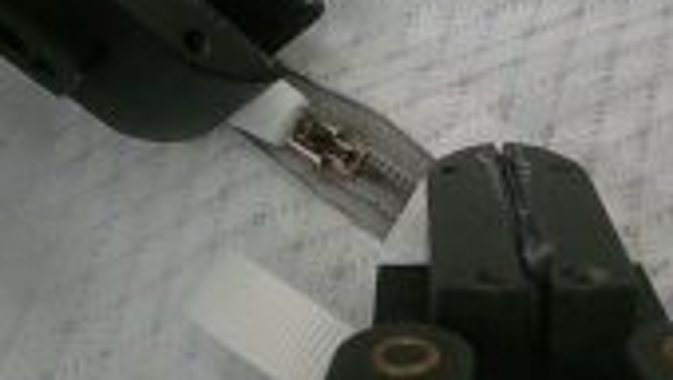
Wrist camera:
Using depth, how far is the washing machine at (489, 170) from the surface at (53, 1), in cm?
I can't answer that: there isn't a washing machine in the photo.
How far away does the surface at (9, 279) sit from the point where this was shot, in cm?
The photo places the surface at (9, 279) at a depth of 14.1 cm.
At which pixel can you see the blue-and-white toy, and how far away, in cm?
I can't see the blue-and-white toy here.
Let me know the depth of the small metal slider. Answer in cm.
Relative to the camera, the small metal slider sits at a depth of 12.8 cm.
